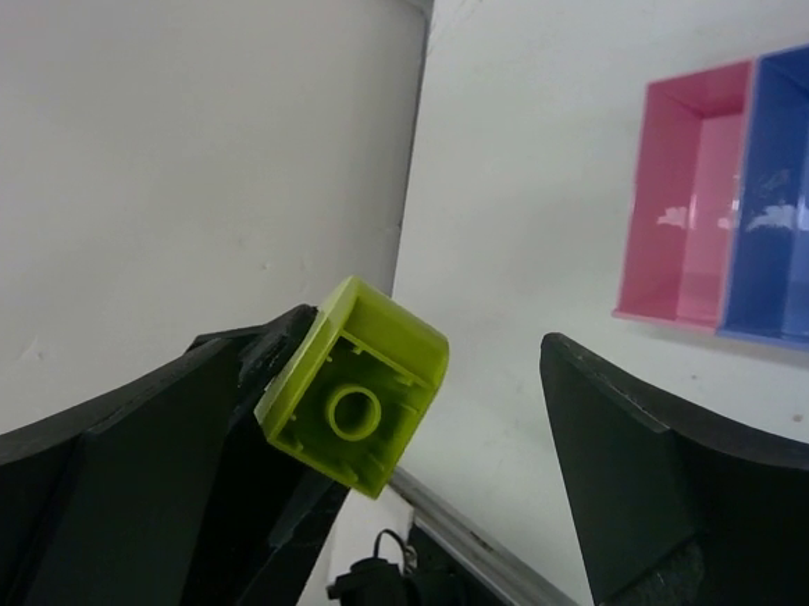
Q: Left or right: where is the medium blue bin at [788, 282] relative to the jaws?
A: Right, judging by the image.
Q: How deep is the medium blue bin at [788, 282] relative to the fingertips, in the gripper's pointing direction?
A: Close to 14.1 cm.
